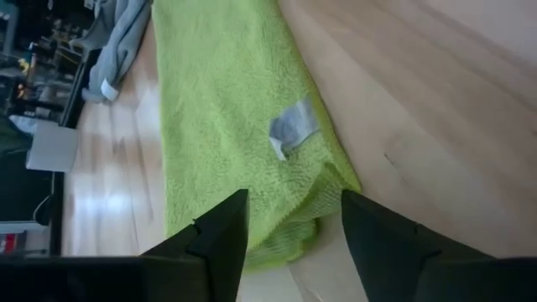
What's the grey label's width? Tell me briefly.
Around 3.1 centimeters across.

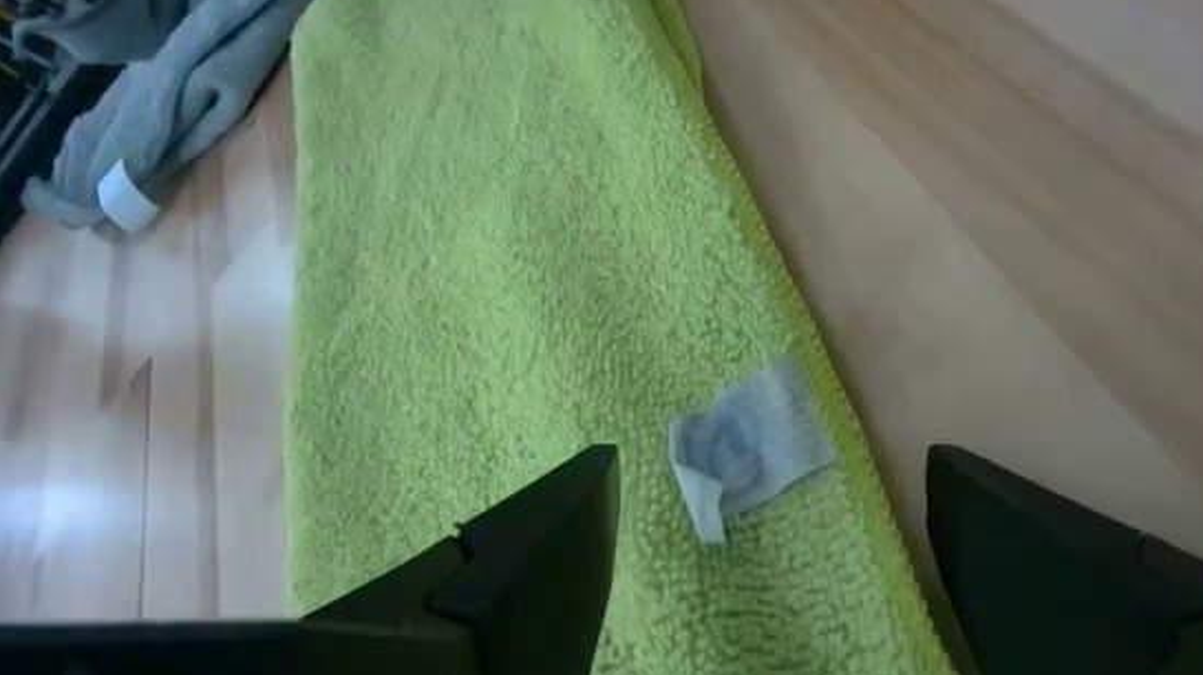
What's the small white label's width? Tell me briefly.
Around 2.7 centimeters across.

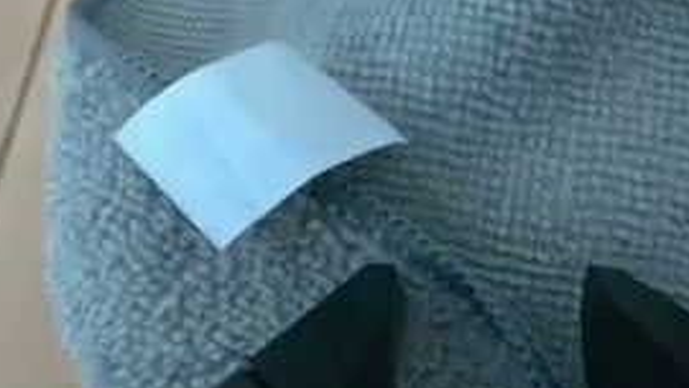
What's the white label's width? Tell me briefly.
Around 3.0 centimeters across.

